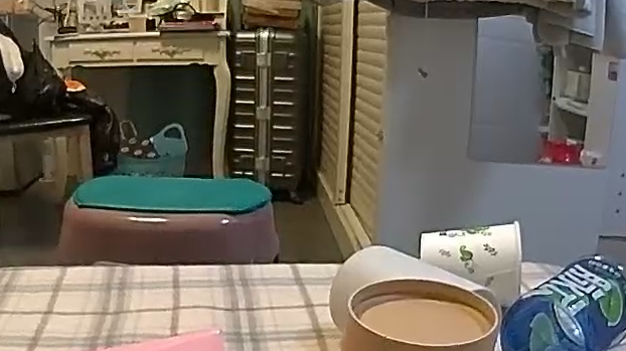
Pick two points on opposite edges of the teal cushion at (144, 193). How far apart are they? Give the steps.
Actual size ≈ 31.6 cm
Edges: (75, 192), (270, 197)
Apparent size = √((270 - 75)² + (197 - 192)²) = 195 px
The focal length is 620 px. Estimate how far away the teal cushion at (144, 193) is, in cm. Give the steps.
Distance from the camera = focal length × actual size / apparent size = 620 × 31.6 / 195 = 100.5 cm
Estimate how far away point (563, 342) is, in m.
0.337
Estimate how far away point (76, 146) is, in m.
1.936
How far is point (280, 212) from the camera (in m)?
2.470
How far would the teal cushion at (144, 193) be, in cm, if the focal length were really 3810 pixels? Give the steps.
Distance from the camera = focal length × actual size / apparent size = 3810 × 31.6 / 195 = 617.4 cm
